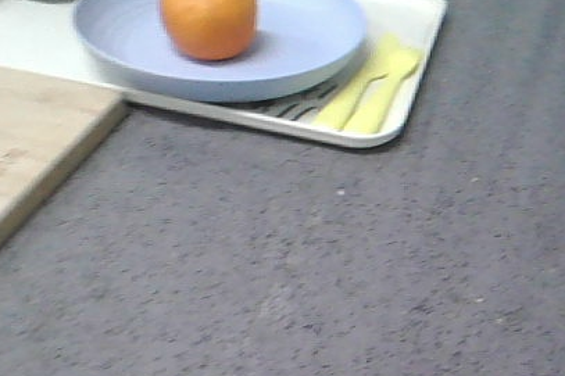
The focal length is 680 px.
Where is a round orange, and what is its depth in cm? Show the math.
Pixel: (207, 6)
Opposite edges: (161, 15), (256, 15)
Apparent size = 256 - 161 = 95 px
True size ≈ 6.8 cm
Depth = focal length * true size / apparent size = 680 * 6.8 / 95 = 48.7 cm
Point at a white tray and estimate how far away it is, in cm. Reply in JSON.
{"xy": [6, 29], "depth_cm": 56.4}
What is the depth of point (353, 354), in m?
0.349
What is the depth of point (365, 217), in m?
0.428
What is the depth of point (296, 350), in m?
0.349
